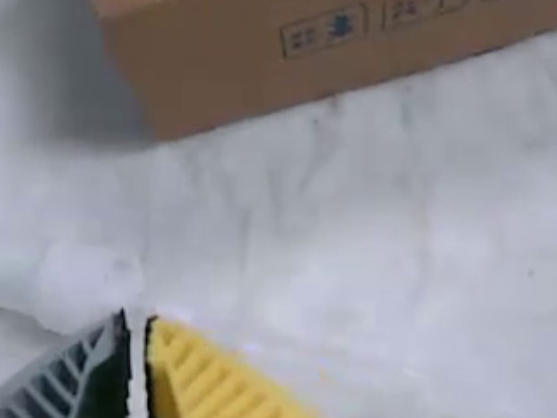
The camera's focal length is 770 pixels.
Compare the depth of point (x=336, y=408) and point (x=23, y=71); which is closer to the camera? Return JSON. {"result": "point (x=336, y=408)"}
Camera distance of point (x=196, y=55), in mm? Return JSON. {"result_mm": 170}
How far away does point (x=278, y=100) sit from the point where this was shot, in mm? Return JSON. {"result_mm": 194}
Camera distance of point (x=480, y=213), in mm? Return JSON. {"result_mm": 183}
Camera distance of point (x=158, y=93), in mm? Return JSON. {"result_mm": 178}
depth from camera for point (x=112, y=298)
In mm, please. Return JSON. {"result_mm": 179}
